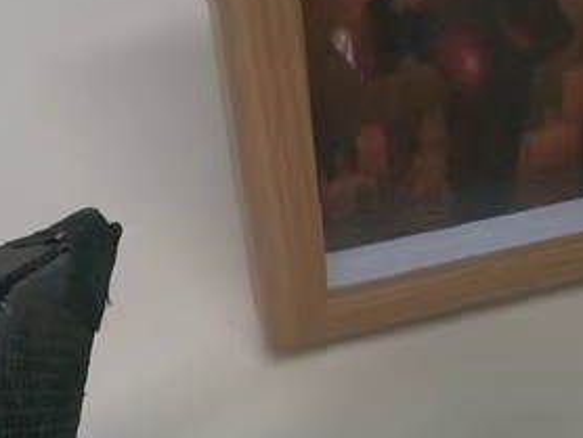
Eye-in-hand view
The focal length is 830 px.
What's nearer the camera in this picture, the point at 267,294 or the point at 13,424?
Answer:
The point at 13,424
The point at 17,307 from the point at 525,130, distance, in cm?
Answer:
14.0 centimeters
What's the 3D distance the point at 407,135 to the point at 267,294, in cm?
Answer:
4.7 centimeters
